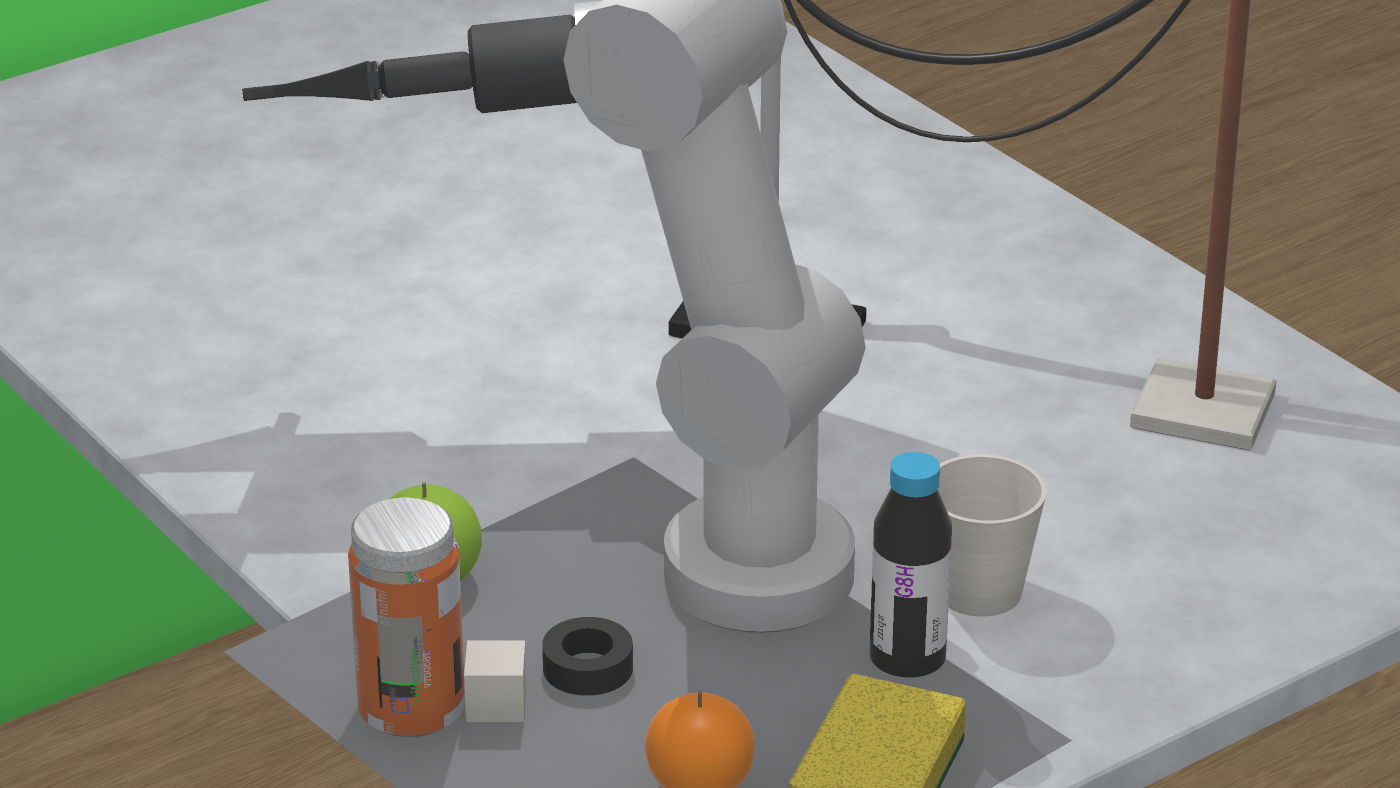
the spot at pixel (x=1100, y=9) camera depth:
4.38m
the bottle @ (x=911, y=571) camera depth:
2.17m
the cup @ (x=990, y=530) camera depth:
2.22m
